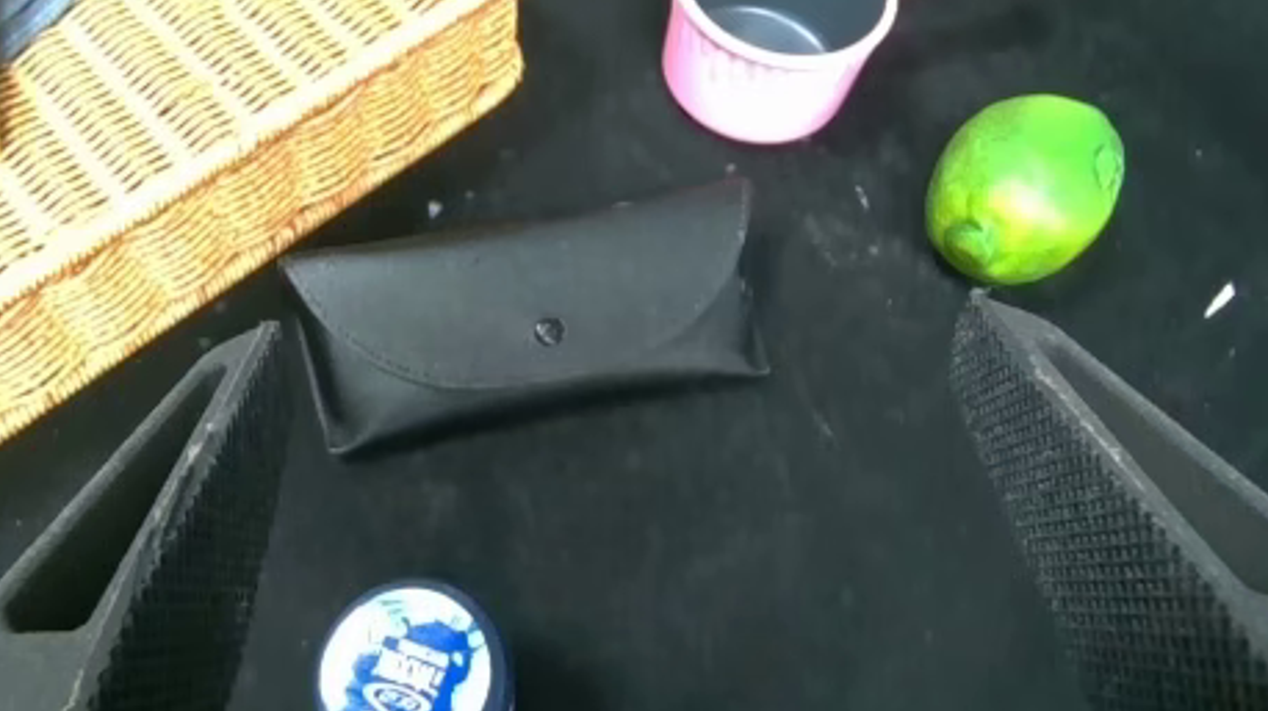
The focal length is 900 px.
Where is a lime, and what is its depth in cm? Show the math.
Position in the image: (1025, 183)
Opposite edges: (993, 282), (1056, 95)
Span in pixels = sqrt((1056 - 993)^2 + (282 - 95)^2) = 197 px
Actual span: about 7.0 cm
Depth = focal length * actual span / span in pixels = 900 * 7.0 / 197 = 32.0 cm
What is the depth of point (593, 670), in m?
0.292
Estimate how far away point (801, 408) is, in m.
0.333
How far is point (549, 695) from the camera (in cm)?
28.8
